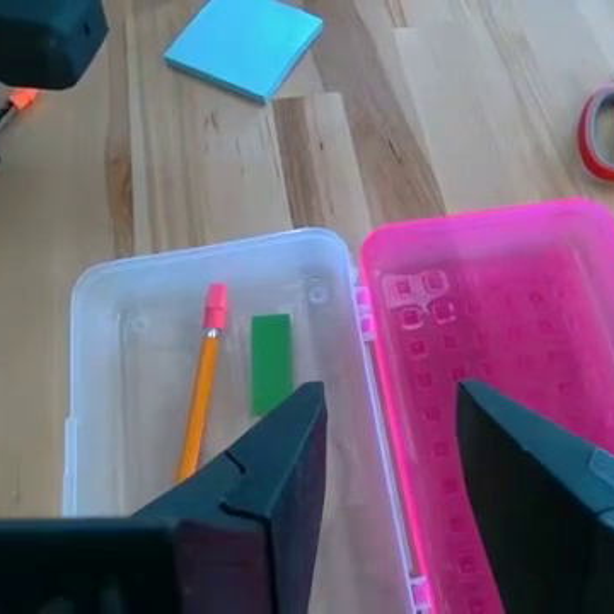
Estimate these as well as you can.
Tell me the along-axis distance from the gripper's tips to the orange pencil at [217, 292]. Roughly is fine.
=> 17 cm
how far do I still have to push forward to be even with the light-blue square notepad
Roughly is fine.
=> 30 cm
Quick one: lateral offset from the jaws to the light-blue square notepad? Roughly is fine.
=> 8 cm left
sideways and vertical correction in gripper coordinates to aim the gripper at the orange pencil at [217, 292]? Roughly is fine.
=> 8 cm left / 4 cm down
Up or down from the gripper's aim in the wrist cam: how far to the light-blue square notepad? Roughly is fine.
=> 9 cm up
